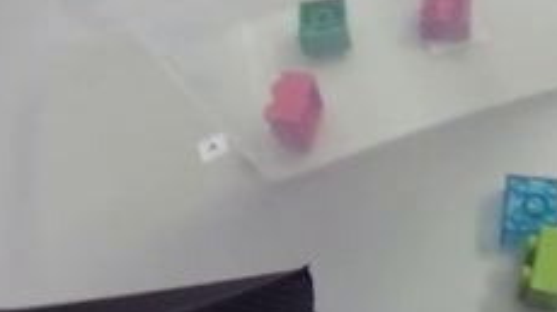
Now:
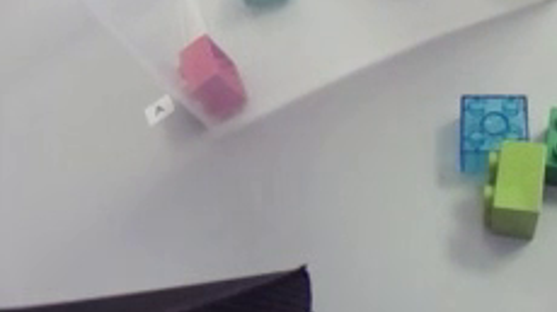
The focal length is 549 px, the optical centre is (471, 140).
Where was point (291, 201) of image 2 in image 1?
[338, 254]
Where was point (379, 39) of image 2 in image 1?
[431, 107]
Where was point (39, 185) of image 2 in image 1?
[84, 204]
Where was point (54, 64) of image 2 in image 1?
[101, 81]
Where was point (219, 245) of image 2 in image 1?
hidden
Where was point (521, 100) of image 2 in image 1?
out of view
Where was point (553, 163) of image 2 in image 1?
out of view
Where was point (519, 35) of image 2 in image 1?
out of view
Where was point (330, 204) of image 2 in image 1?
[374, 260]
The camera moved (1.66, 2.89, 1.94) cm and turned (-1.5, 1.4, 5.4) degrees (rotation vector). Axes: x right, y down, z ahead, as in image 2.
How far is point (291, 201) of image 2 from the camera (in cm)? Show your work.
Match in image 1: (338, 254)
Lens distortion: too large to triangulate
Estimated depth ≈ 25.4 cm
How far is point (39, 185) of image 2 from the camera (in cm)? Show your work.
Match in image 1: (84, 204)
Lens distortion: too large to triangulate
Estimated depth ≈ 25.8 cm
